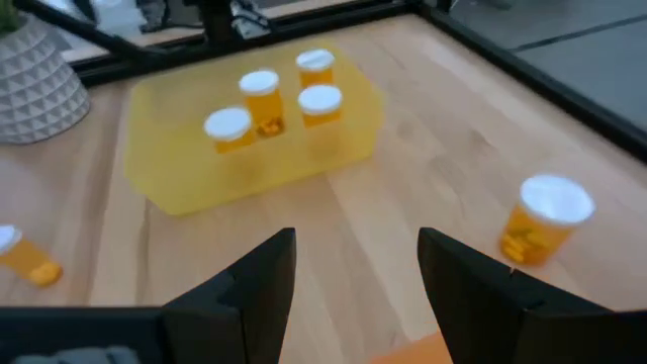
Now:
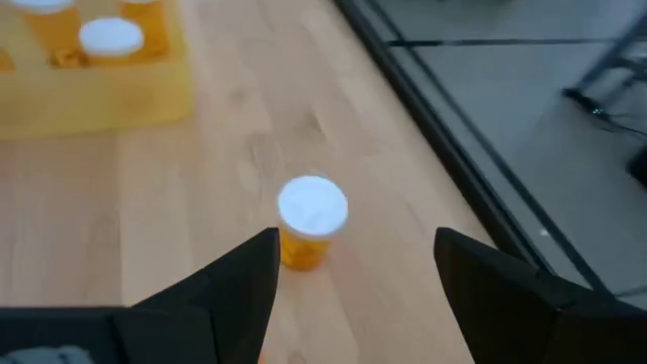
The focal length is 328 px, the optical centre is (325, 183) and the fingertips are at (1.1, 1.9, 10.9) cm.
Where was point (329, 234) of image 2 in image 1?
[577, 221]
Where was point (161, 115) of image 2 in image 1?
[357, 154]
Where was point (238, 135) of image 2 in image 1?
[420, 161]
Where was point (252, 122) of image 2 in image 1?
[427, 148]
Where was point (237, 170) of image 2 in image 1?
[434, 187]
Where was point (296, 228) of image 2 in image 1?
[549, 216]
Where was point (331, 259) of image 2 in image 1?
[558, 253]
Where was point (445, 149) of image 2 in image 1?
[631, 138]
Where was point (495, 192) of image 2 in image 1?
out of view
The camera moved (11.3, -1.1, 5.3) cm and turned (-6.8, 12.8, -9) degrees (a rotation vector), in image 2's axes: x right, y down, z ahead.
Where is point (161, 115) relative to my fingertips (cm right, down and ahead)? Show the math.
Match in image 1: (357, 154)
Lens distortion: small
Without the rotation = (357, 154) rotated by (6.8, -12.8, 9) degrees = (291, 114)
Shift in x = 291 - 161 = 130 px
Pixels from centre = 291 - 325 = -34 px
Depth = (focal length × move right - pixels from centre × move ahead) / shift = (328 × 11.3 - (-34) × 5.3) / 130 = (3706.4 - (-180.2)) / 130 = 3886.6 / 130 = 29.9 cm
Right of the camera ≈ -15.1 cm
Down from the camera ≈ -6.2 cm
From the fingertips = (right, down, depth) - fingertips = (-15.1, -6.2, 29.9) - (1.1, 1.9, 10.9) = (-16.2, -8.1, 19.0) cm
Would the fingertips close on that exact spot? no
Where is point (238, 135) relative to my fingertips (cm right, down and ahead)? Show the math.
Match in image 1: (420, 161)
Lens distortion: small
Without the rotation = (420, 161) rotated by (6.8, -12.8, 9) degrees = (350, 132)
Shift in x = 350 - 238 = 112 px
Pixels from centre = 350 - 325 = 25 px
Depth = (focal length × move right - pixels from centre × move ahead) / shift = (328 × 11.3 - 25 × 5.3) / 112 = (3706.4 - 132.5) / 112 = 3573.9 / 112 = 31.9 cm
Right of the camera = (x - centre x) × depth / focal length = (238 - 325) × 31.9 / 328 = -8.5 cm
Down from the camera = (y - centre y) × depth / focal length = (135 - 183) × 31.9 / 328 = -4.7 cm
From the fingertips = (right, down, depth) - fingertips = (-8.5, -4.7, 31.9) - (1.1, 1.9, 10.9) = (-9.6, -6.6, 21.0) cm
Would the fingertips close on that exact spot? no
